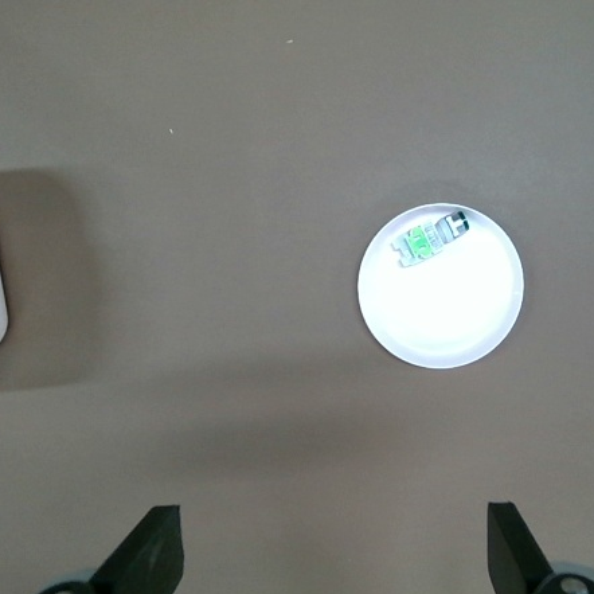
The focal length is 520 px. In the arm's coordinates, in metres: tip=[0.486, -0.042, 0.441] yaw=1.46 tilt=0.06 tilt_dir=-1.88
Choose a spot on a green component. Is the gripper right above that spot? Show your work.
Green component: at (417, 241)
Where the gripper would land: (379, 337)
Gap right in the image ≈ 0.043 m
Gap up in the image ≈ 0.106 m
Image right, in the arm's axes = (cos(yaw), sin(yaw)) = (cos(1.46), sin(1.46)) = (0.111, 0.994)
Image up, in the arm's axes = (-sin(yaw), cos(yaw)) = (-0.994, 0.111)
Move = gap right · image right + gap up · image up = 0.043 · (0.111, 0.994) + 0.106 · (-0.994, 0.111) = (-0.101, 0.055) m
Goal = tip + move = (0.486, -0.042) + (-0.101, 0.055) = (0.385, 0.013) m
Distance to move = √((-0.101)² + 0.055²) = 0.115 m
Lined up (within 0.02 m)? 0.115 ≥ 0.02, so no
